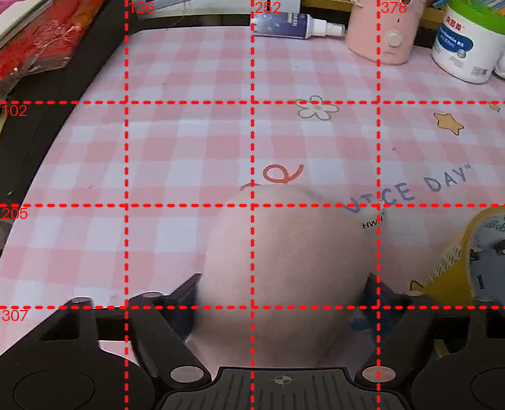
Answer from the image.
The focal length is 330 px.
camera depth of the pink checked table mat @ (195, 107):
0.291 metres.
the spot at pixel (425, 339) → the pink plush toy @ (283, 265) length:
0.056 metres.
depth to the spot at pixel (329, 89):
0.313 metres.
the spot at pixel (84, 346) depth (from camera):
0.067 metres.
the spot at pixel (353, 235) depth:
0.125 metres.
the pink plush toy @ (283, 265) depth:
0.113 metres.
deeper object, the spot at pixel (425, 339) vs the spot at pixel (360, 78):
The spot at pixel (360, 78).
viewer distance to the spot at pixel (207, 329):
0.117 metres.
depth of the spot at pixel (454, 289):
0.129 metres.
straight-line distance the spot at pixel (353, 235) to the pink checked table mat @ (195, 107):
0.215 metres.
